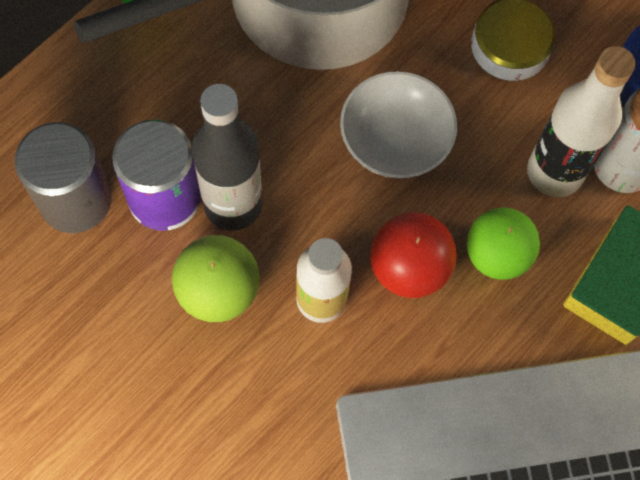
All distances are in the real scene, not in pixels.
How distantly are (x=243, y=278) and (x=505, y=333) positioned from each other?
0.872ft

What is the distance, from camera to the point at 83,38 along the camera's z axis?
1037 millimetres

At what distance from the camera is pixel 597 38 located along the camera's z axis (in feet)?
3.960

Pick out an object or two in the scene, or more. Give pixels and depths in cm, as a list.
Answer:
- bottle (581, 126): 100.4 cm

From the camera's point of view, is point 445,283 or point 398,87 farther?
point 398,87

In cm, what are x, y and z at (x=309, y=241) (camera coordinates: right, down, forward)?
(-1.1, 0.2, 112.1)

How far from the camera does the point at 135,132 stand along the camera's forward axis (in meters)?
1.036

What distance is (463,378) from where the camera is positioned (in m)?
1.066

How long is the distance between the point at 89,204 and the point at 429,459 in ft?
1.321

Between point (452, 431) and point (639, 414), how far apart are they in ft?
0.589

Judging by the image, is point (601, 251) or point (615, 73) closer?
point (615, 73)

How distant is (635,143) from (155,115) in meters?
0.484

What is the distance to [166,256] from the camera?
111.2cm

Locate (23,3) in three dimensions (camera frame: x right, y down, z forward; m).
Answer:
(-0.395, -0.315, 1.485)

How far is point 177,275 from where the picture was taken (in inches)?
40.99

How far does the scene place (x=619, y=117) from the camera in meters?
1.011

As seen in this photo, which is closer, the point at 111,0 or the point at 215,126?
the point at 215,126

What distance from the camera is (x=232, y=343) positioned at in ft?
3.556
